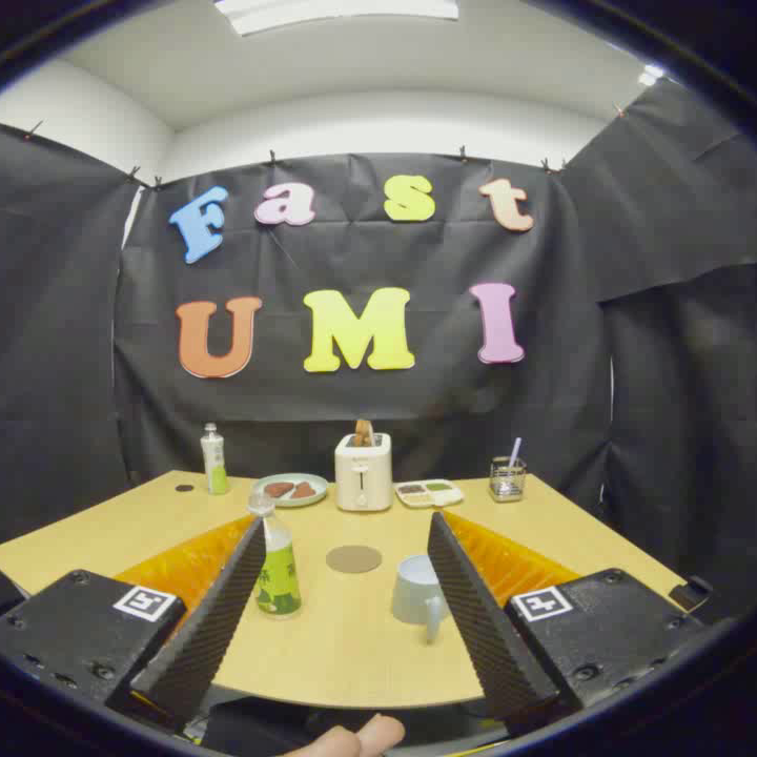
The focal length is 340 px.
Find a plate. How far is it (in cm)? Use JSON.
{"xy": [290, 489], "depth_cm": 85.2}
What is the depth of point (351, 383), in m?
1.055
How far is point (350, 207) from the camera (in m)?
1.080
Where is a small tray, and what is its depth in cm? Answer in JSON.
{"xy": [429, 492], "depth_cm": 79.2}
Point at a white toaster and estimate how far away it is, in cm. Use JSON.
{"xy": [363, 473], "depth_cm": 72.0}
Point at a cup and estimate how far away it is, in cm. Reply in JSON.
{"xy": [418, 591], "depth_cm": 31.6}
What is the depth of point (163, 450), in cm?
106.6
